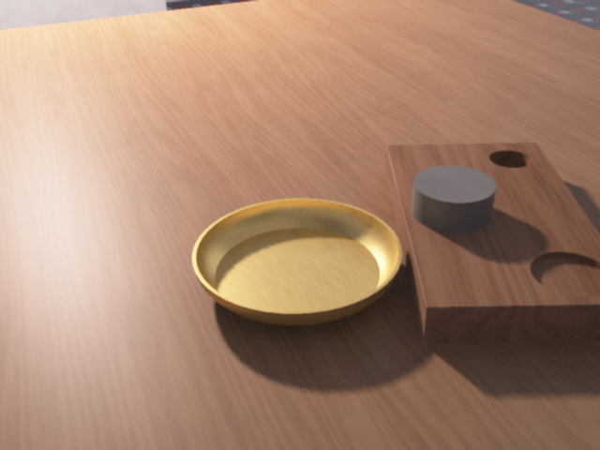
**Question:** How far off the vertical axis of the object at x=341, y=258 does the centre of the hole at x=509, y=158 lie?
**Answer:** 17.7 centimeters

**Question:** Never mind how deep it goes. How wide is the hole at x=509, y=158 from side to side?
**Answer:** 2.8 centimeters

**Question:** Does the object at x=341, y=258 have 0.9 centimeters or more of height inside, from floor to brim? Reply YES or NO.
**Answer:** YES

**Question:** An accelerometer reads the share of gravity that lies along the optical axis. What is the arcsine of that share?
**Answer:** 31 degrees

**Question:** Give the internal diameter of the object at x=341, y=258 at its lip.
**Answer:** 11.2 centimeters

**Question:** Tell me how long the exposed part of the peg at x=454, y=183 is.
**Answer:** 1.9 centimeters

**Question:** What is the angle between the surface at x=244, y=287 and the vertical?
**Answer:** 90 degrees

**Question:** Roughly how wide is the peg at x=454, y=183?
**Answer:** 4.7 centimeters

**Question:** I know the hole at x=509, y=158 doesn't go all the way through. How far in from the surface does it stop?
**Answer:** 1.0 centimeters

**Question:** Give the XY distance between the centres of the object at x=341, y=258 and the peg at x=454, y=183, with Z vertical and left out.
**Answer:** 9.7 centimeters

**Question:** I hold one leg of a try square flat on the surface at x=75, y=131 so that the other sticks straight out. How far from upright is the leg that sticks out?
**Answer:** 0 degrees

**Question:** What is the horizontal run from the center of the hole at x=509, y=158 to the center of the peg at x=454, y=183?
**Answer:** 8.8 centimeters

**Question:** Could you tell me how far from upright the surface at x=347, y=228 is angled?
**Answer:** 46 degrees

